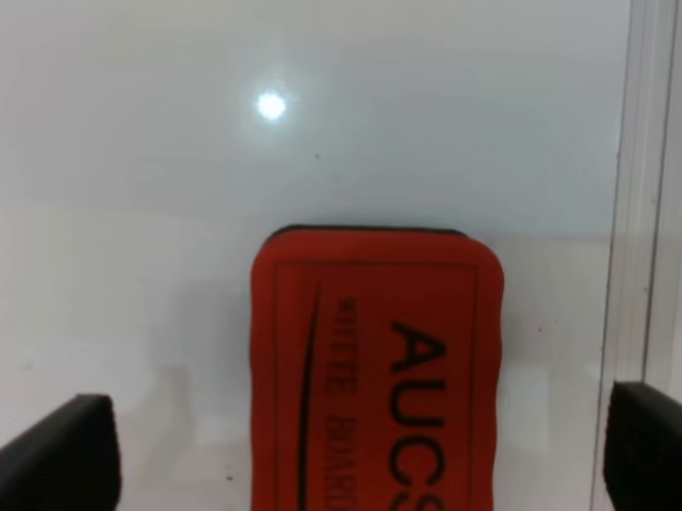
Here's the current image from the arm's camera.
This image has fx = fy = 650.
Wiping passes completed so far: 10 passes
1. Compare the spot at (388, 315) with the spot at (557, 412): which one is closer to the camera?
The spot at (388, 315).
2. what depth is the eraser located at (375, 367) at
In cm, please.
15.7 cm.
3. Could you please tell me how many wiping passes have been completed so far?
So far, 10 passes have been completed.
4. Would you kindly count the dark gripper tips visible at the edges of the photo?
Two
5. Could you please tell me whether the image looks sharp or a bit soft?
A bit soft
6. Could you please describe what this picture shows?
A red whiteboard eraser with dark lettering lies on a pale, glossy surface between two black gripper tips.
